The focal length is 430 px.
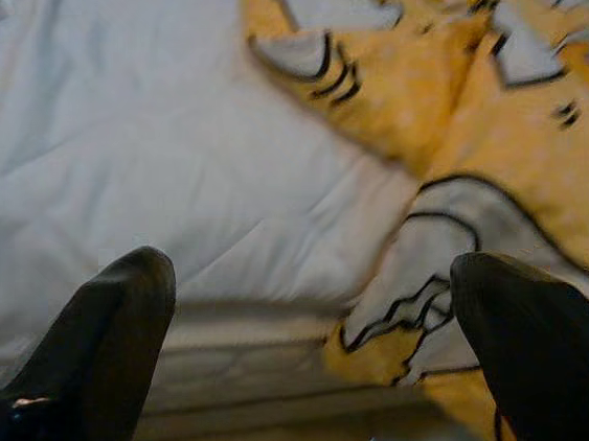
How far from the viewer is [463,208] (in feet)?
0.98

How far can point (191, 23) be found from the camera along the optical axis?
33.8 cm

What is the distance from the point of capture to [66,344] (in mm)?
61

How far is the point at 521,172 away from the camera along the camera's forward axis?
11.56 inches

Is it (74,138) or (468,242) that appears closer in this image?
(74,138)

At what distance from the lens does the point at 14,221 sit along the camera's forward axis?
0.24 meters

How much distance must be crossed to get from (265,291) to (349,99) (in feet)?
0.51

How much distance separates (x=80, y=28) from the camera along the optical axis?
0.30 meters

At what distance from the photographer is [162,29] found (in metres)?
0.33

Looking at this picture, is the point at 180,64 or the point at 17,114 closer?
the point at 17,114

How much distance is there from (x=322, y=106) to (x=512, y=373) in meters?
0.27

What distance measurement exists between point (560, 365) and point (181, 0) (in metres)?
0.38

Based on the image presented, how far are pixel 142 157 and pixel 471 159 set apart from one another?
22.1 centimetres

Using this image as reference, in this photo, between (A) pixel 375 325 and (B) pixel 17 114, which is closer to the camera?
(B) pixel 17 114

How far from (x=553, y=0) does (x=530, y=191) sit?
361 mm

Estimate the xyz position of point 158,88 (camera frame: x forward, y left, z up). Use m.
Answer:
(0.297, 0.096, 0.093)

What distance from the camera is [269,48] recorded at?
32.1 cm

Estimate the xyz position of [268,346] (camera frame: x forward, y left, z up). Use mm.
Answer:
(350, 22, -105)

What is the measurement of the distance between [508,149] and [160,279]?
273 mm

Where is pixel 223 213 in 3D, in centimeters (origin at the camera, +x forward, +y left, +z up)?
(28.1, 4.7, 0.4)

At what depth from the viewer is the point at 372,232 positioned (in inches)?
12.23
